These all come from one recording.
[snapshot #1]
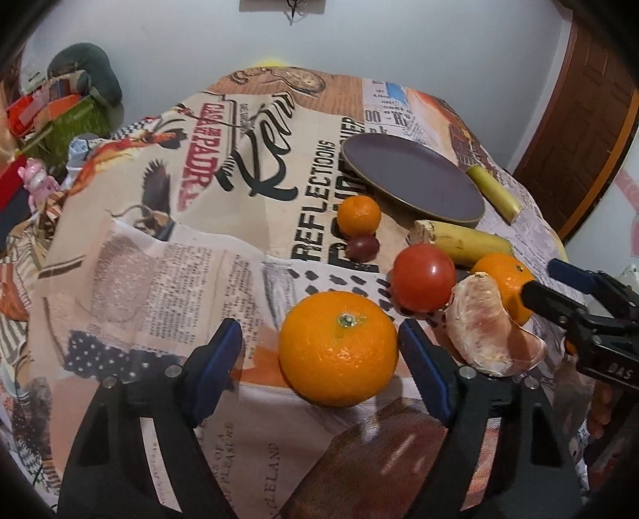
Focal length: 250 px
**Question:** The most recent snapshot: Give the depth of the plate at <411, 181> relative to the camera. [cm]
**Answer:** 28.0

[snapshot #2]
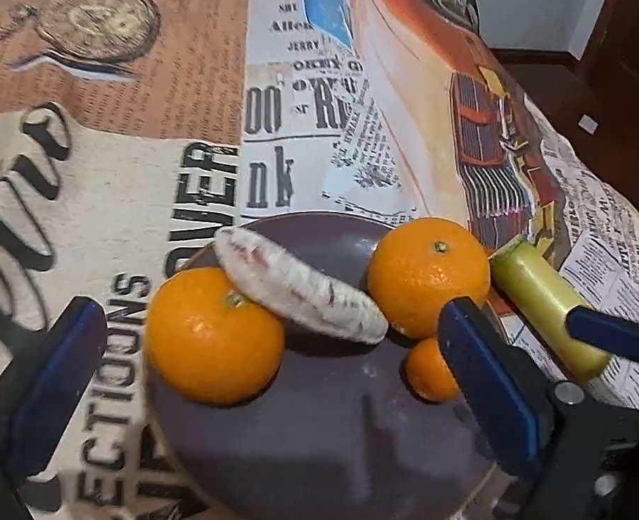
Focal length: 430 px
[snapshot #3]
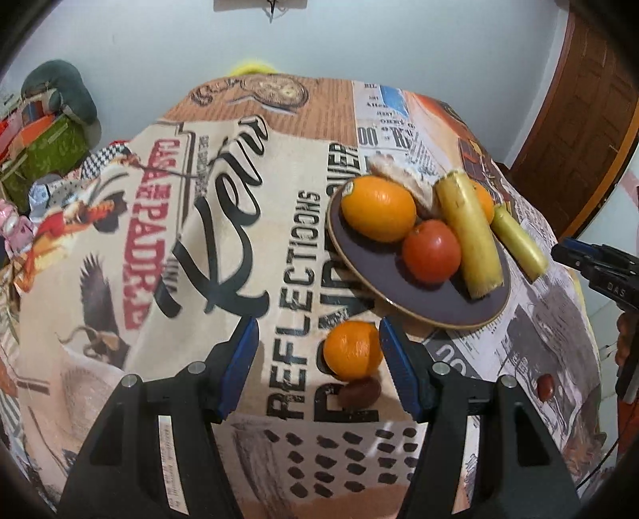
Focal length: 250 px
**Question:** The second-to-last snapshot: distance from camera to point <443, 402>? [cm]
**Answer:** 22.0

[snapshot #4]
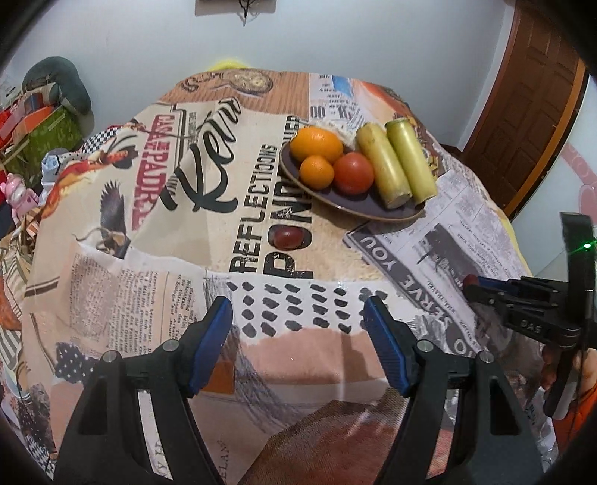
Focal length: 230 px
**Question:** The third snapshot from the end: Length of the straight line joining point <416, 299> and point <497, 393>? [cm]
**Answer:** 12.7

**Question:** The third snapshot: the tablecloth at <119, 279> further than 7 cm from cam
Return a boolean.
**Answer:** true

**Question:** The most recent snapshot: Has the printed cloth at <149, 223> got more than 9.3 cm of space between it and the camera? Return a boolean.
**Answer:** true

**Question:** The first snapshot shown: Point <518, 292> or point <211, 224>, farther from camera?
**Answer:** point <211, 224>

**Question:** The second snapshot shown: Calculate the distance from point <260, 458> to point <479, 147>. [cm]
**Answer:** 29.7

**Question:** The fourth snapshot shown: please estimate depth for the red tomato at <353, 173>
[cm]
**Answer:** 22.8

